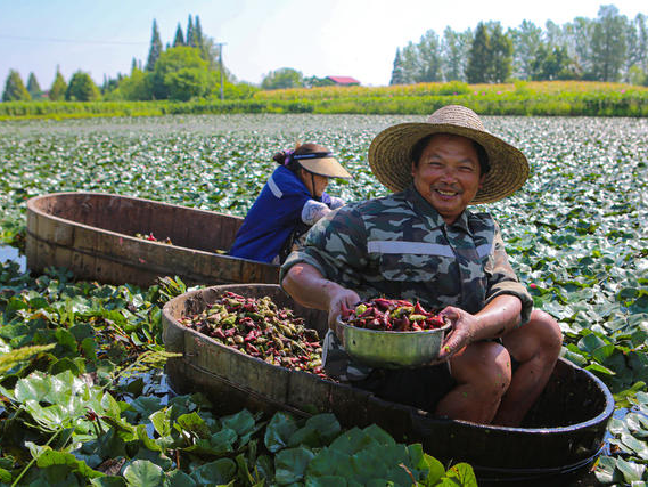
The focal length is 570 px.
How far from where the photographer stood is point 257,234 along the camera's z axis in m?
4.28

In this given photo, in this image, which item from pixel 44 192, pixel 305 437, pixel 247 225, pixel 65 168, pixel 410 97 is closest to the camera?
pixel 305 437

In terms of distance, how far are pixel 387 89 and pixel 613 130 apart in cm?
2752

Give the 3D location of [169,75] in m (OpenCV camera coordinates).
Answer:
(-16.88, -18.26, 62.23)

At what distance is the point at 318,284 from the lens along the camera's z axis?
2081mm

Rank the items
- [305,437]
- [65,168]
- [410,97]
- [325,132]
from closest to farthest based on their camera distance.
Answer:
[305,437]
[65,168]
[325,132]
[410,97]

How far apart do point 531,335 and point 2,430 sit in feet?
6.66

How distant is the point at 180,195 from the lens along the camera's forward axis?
7677 mm

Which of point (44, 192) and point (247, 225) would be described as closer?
point (247, 225)

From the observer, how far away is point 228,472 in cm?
191

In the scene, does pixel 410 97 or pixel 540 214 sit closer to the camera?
pixel 540 214

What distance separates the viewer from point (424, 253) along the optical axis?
85.7 inches

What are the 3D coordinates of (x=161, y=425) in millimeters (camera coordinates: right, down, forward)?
(-612, 686, 2148)

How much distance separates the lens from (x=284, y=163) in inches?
173

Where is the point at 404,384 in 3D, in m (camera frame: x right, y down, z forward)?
(0.30, 0.52, 2.08)

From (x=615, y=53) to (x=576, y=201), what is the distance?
83.2 metres

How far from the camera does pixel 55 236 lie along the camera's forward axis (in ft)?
14.7

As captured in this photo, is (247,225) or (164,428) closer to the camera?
(164,428)

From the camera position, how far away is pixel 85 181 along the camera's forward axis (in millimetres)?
8775

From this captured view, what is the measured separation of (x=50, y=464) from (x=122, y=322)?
1638 millimetres

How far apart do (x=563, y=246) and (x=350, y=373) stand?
147 inches

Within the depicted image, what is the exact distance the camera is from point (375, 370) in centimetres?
217

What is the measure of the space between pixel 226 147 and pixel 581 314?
11.2m
